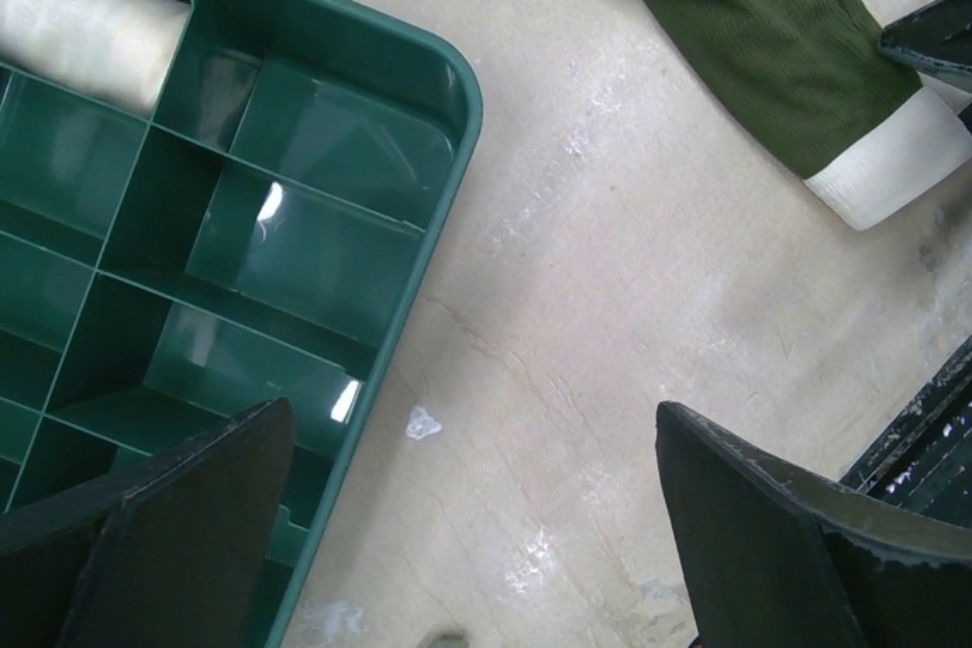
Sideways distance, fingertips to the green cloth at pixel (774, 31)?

Something like 12.7 centimeters right.

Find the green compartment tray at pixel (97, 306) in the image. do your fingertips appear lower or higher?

In the image, the fingertips appear lower than the green compartment tray at pixel (97, 306).

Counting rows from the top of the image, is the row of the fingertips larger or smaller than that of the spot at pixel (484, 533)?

The row number is smaller for the fingertips.

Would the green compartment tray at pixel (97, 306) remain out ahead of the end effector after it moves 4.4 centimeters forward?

yes

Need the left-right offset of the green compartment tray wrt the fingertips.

15.2 centimeters left, approximately.

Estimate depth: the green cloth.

Somewhere near 26.7 centimeters.

